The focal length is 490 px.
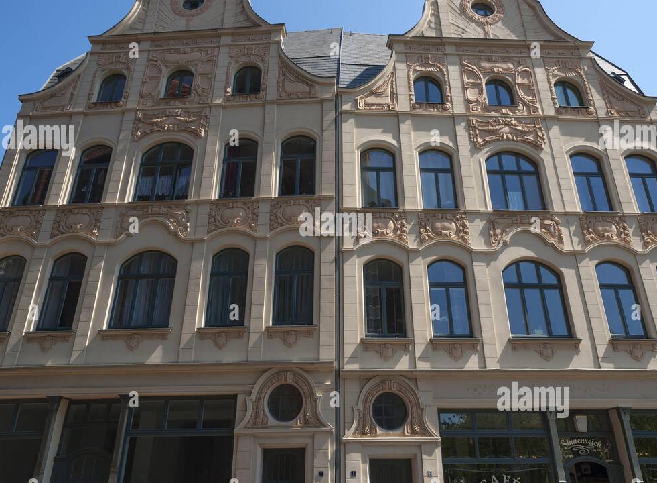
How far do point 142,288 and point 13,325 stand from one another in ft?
12.5

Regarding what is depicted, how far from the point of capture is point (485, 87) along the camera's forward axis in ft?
59.0

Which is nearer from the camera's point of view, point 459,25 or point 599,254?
point 599,254

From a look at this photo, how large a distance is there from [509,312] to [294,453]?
7.23 meters

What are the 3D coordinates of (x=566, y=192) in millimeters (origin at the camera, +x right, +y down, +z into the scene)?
(7800, -1580, 15949)

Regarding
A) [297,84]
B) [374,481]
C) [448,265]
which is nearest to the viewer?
[374,481]

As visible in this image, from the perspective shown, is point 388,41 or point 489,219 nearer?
point 489,219

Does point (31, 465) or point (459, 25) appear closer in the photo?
point (31, 465)

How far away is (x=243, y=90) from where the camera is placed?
716 inches

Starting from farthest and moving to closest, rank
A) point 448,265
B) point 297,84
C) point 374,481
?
point 297,84 → point 448,265 → point 374,481

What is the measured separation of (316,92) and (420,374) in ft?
33.9

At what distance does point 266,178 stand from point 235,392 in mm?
6836

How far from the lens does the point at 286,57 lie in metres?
18.4

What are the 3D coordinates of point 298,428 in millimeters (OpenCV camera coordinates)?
(-774, 4817, 12440)

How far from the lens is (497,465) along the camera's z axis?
40.5ft

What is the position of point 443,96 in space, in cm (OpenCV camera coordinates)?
(414, -521, 1781)

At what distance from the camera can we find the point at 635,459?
40.2ft

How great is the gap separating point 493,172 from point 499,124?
1.90m

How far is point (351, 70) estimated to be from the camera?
19.2m

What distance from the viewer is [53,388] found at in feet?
44.3

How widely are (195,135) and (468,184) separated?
30.9 ft

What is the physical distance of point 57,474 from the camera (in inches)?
505

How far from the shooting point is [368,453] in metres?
12.3
